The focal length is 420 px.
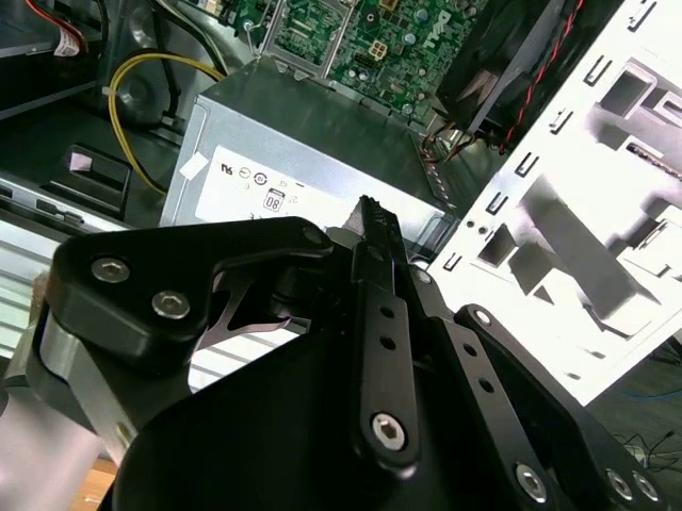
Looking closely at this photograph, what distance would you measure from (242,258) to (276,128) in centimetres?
12.2

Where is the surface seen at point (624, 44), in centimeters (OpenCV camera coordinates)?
(11.1, -8.1, 16.2)

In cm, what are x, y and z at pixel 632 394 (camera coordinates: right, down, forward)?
(122.7, 59.8, 174.9)

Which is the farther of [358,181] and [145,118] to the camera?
[145,118]

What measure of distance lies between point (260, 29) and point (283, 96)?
8.2cm

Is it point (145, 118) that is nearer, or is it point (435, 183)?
point (435, 183)

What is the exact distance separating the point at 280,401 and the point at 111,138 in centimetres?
32.1

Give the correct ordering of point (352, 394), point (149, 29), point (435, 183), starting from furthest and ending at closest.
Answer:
point (149, 29) > point (435, 183) > point (352, 394)

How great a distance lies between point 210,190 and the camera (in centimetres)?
21.6

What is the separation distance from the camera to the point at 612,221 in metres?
0.385

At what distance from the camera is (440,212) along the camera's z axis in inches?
8.60

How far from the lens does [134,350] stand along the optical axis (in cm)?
7.1

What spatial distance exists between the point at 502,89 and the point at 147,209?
8.23 inches

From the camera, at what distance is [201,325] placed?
76 millimetres

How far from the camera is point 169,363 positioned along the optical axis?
7.4 centimetres

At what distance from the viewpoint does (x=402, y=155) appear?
0.267 meters

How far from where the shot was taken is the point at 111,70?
1.069 feet

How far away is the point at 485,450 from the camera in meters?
0.070

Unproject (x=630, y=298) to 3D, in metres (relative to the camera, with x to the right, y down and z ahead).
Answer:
(0.180, 0.029, 0.258)

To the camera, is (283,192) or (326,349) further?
(283,192)

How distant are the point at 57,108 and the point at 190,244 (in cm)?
30.9

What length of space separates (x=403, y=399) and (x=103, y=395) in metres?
0.051

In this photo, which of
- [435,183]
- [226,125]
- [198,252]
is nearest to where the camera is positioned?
[198,252]
